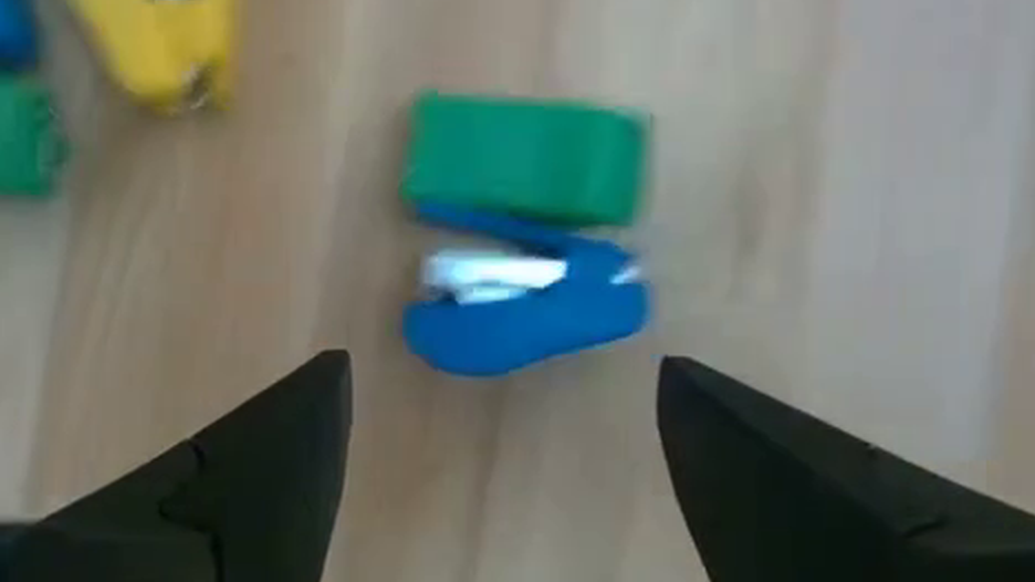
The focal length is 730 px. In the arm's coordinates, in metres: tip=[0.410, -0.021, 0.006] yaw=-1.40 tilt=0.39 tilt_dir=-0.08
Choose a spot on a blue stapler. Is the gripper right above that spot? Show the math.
Blue stapler: pixel (523, 308)
Going straight down, the gripper lands at: (506, 379)
Error right in the image ≈ 0.003 m
Error up in the image ≈ 0.011 m
Image right, in the arm's axes = (cos(yaw), sin(yaw)) = (cos(-1.40), sin(-1.40)) = (0.170, -0.985)
Image up, in the arm's axes = (-sin(yaw), cos(yaw)) = (0.985, 0.170)
Move = error right × image right + error up × image up = 0.003 × (0.170, -0.985) + 0.011 × (0.985, 0.170) = (0.011, -0.001) m
Target = tip + move = (0.410, -0.021) + (0.011, -0.001) = (0.421, -0.022) m
Length of the move = √(0.011² + (-0.001)²) = 0.011 m
Lined up (within 0.02 m)? 0.011 < 0.02, so yes
